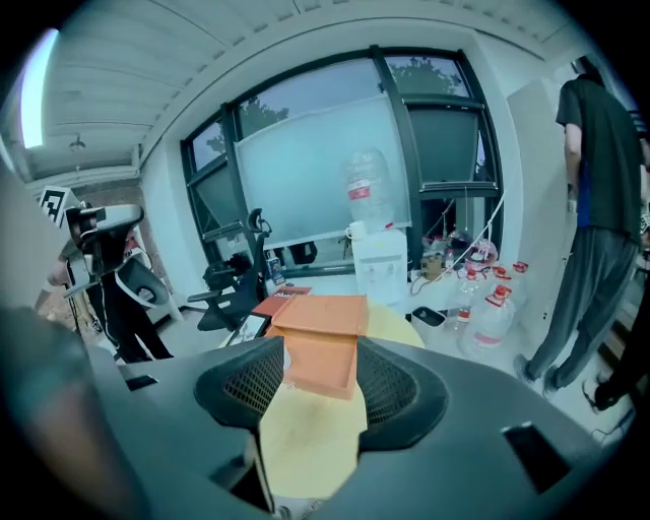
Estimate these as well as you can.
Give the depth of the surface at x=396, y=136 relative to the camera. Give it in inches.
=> 40.6 in
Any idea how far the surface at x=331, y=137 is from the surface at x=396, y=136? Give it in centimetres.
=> 57.3 cm
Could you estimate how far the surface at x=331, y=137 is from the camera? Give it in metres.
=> 1.158 m
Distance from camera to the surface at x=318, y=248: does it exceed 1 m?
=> yes
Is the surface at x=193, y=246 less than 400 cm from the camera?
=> yes
